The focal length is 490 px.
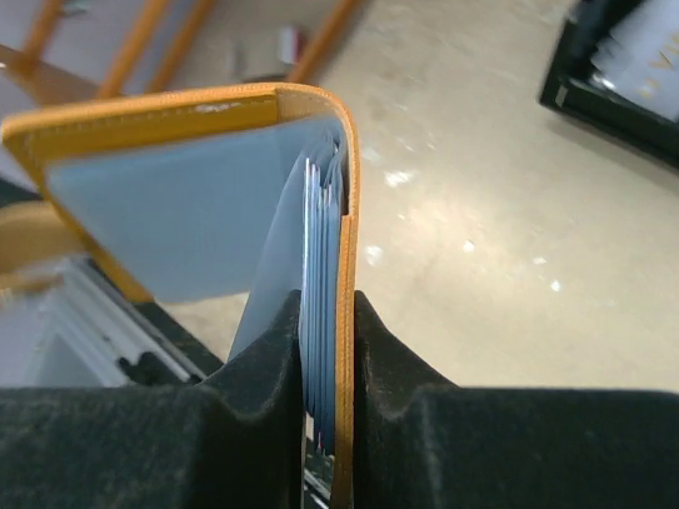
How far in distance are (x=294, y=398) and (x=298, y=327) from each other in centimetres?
2.5

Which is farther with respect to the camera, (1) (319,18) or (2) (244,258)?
(1) (319,18)

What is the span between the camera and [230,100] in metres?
0.104

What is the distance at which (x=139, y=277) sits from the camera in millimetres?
149

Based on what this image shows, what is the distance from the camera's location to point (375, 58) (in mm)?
450

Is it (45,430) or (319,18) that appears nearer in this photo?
(45,430)

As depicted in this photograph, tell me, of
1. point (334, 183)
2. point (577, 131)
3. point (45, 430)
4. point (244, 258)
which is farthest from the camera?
point (577, 131)

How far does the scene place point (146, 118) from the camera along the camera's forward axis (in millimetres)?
99

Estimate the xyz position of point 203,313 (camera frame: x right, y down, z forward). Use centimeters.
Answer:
(-14.8, 6.4, 53.1)

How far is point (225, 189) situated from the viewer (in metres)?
0.122

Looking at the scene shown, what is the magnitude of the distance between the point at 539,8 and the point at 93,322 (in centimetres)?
58.9

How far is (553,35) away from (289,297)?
1.157 ft

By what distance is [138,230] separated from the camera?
129 mm

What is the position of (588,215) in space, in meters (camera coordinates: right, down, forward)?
(0.182, -0.028, 0.360)

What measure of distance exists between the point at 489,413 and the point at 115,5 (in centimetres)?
49.6

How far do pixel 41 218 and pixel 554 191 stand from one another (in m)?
0.344

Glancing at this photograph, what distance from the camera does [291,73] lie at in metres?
0.459

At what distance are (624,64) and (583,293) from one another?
0.528 ft

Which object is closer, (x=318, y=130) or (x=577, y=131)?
(x=318, y=130)

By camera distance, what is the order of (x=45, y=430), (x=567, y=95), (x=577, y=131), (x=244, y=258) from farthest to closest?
(x=577, y=131) > (x=567, y=95) > (x=244, y=258) > (x=45, y=430)

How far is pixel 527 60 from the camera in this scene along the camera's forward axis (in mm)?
387

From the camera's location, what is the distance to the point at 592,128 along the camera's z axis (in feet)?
1.188

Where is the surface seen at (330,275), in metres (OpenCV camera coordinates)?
(-0.002, 0.004, 0.099)
